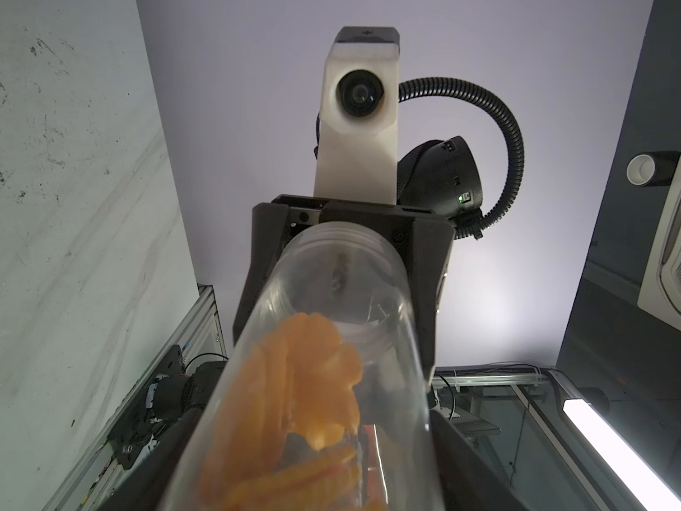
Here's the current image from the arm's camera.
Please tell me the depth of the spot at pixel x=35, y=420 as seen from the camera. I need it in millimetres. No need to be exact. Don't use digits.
two hundred ninety-nine millimetres
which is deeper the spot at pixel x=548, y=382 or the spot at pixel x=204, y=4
the spot at pixel x=548, y=382
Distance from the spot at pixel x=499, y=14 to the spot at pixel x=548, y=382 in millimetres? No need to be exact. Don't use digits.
eight hundred fifty-three millimetres
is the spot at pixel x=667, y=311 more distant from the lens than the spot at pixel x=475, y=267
yep
